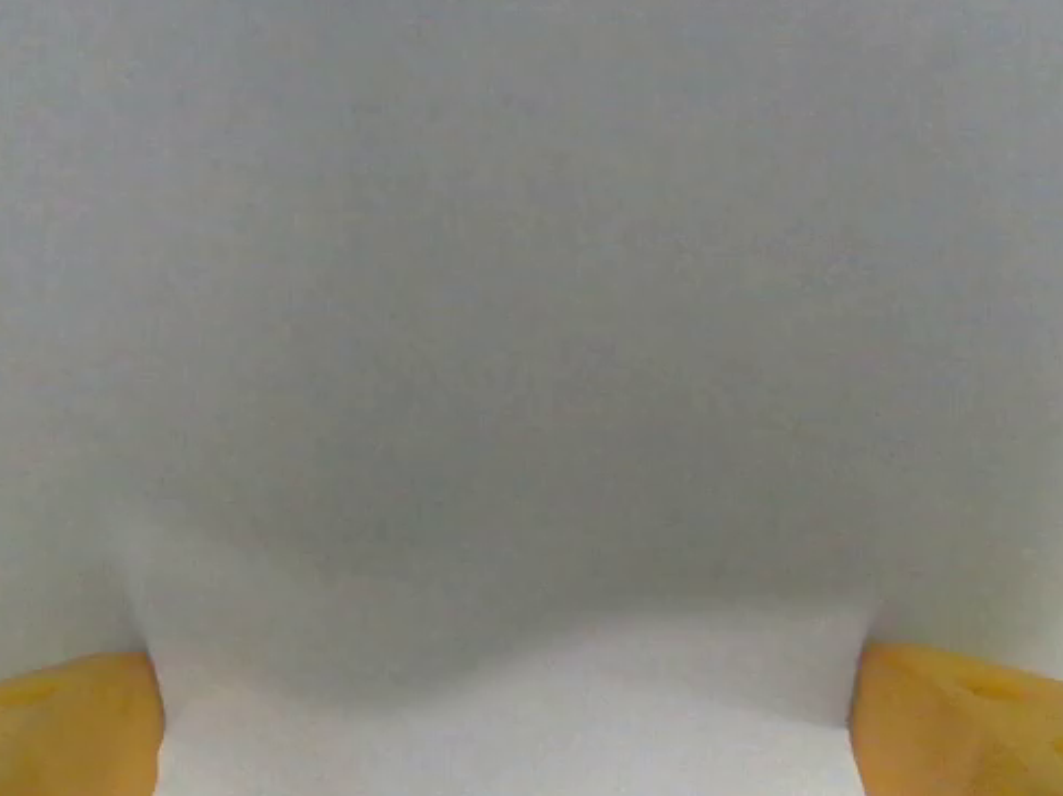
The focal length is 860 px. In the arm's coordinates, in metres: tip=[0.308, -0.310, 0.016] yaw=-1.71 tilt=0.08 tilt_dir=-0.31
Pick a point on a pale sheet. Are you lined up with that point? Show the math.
Pale sheet: pixel (479, 288)
Going straight down, the gripper lands at: (500, 696)
Offset right in the picture: about -0.001 m
Offset up in the picture: about 0.046 m
Picture right, in the arm's axes = (cos(yaw), sin(yaw)) = (cos(-1.71), sin(-1.71)) = (-0.139, -0.990)
Picture up, in the arm's axes = (-sin(yaw), cos(yaw)) = (0.990, -0.139)
Move = offset right * picture right + offset up * picture up = -0.001 * (-0.139, -0.990) + 0.046 * (0.990, -0.139) = (0.046, -0.005) m
New position = tip + move = (0.308, -0.310) + (0.046, -0.005) = (0.354, -0.315) m
Distance to move = sqrt(0.046^2 + (-0.005)^2) = 0.046 m
Lined up (within 0.02 m)? 0.046 >= 0.02, so no
